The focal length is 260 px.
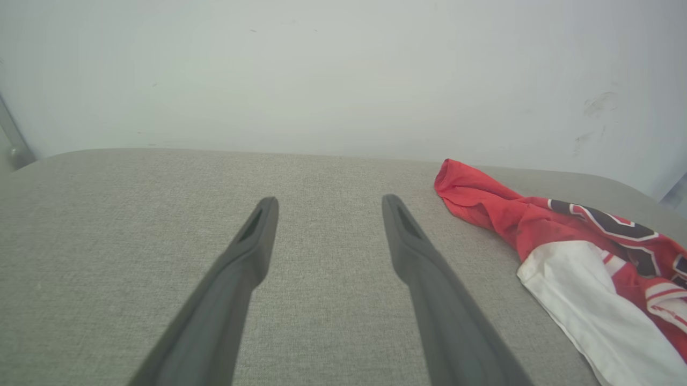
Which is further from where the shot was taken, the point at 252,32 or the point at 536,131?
the point at 536,131

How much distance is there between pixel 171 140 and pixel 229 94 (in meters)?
0.190

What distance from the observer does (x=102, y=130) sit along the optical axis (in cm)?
58.2

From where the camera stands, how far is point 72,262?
0.211 m

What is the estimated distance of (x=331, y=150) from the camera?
64.8 cm

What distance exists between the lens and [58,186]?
297 mm

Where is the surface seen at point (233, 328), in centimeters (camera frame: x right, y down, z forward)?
(-2.8, 3.7, 6.6)

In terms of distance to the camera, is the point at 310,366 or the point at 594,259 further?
the point at 594,259

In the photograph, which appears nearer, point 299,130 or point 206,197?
point 206,197

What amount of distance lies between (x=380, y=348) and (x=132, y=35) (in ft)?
2.161

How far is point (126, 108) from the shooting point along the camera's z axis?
0.559 m

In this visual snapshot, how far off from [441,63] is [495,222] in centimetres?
41.4

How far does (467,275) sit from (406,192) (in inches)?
5.39

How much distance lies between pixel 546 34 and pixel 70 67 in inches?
39.31

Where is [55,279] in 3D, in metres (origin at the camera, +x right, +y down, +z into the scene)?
(-0.230, 0.077, 0.197)

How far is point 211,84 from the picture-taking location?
0.546 metres

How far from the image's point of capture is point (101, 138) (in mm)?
594

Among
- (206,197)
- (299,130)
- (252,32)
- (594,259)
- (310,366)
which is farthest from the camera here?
(299,130)

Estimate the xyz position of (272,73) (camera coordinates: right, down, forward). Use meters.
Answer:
(-0.144, -0.228, 0.543)

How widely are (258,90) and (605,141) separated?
3.066ft

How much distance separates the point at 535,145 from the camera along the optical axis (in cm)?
69.0

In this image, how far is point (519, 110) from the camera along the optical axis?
0.634 metres

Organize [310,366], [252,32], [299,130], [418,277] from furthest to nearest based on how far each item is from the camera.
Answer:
1. [299,130]
2. [252,32]
3. [310,366]
4. [418,277]
